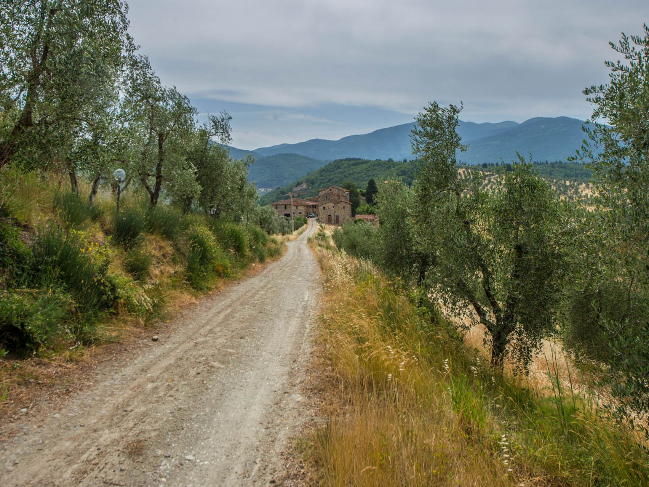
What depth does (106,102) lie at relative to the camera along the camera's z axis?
7.17 meters

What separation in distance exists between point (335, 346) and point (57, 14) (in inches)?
333

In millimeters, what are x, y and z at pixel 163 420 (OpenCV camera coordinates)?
(-1918, 2108, 3836)

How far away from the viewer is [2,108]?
22.2ft

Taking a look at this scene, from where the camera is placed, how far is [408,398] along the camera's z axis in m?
4.27

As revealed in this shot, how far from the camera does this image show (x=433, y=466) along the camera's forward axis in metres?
3.05

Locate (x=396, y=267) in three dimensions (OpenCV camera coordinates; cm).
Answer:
(270, 91, 1253)

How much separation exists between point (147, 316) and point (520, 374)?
8103 mm

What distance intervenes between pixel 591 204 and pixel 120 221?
34.9 feet

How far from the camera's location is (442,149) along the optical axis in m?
7.74

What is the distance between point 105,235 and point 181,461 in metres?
7.63

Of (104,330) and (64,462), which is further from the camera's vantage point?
(104,330)

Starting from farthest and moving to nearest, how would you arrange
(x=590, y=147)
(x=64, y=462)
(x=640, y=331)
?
(x=590, y=147), (x=640, y=331), (x=64, y=462)

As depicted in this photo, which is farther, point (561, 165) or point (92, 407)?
point (561, 165)

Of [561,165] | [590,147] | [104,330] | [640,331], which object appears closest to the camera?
[640,331]

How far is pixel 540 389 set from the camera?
684cm

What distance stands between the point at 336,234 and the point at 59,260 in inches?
1360

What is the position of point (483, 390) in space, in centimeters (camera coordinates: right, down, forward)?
(269, 249, 569)

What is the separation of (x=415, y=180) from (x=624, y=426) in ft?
19.9

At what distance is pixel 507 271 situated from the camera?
21.3 feet

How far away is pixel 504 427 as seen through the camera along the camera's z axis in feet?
12.5

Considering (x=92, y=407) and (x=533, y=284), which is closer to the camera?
(x=92, y=407)

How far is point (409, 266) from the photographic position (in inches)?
485
